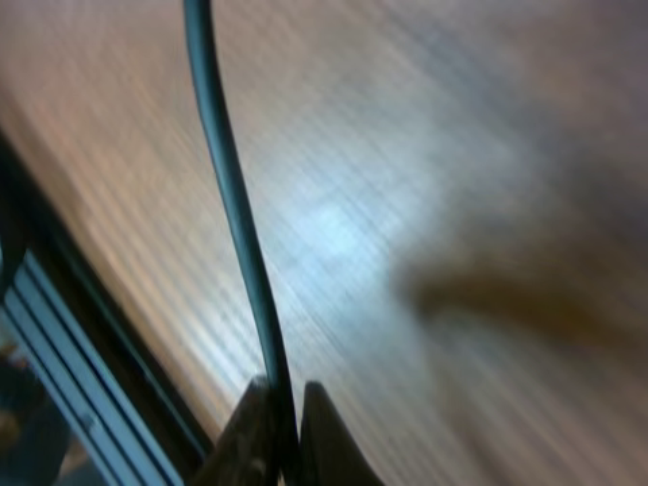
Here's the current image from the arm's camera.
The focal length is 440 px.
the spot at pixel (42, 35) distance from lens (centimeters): 16
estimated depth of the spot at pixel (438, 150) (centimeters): 10
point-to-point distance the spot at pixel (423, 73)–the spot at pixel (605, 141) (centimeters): 4
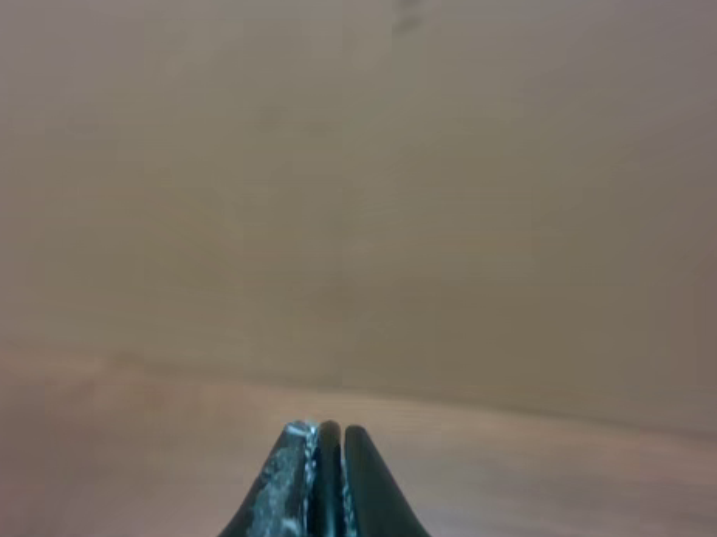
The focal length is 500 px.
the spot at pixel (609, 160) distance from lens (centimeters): 49
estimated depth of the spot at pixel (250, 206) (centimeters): 58
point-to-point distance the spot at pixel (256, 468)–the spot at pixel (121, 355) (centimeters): 30
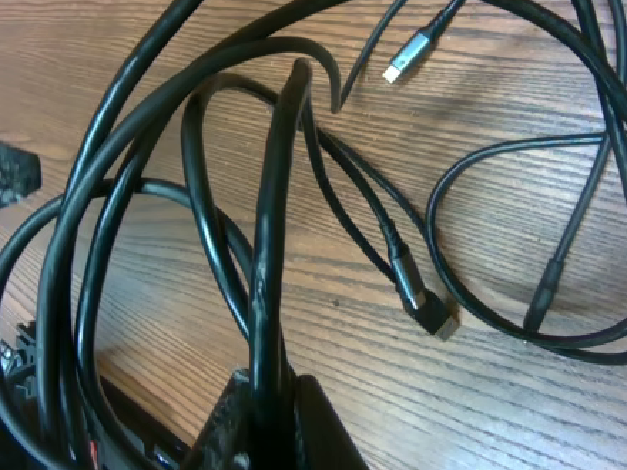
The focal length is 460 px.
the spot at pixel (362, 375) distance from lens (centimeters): 28
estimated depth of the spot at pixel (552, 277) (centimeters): 22
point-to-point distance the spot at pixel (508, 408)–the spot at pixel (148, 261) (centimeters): 29
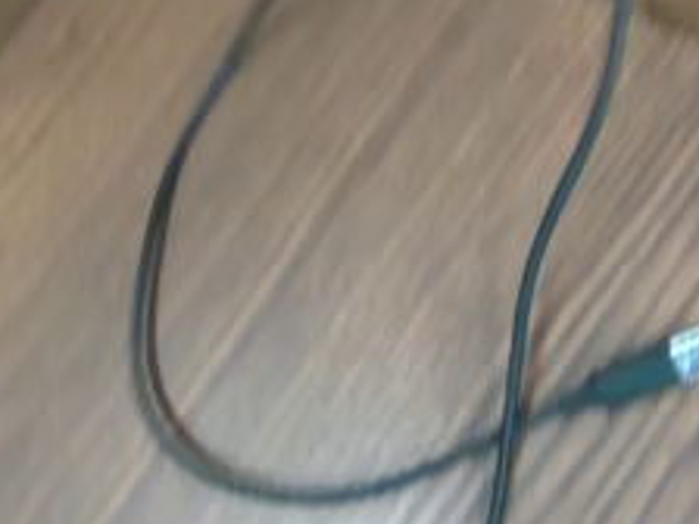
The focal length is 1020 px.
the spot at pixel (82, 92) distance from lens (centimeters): 41
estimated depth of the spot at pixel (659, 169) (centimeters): 34
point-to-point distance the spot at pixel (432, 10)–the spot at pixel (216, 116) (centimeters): 9
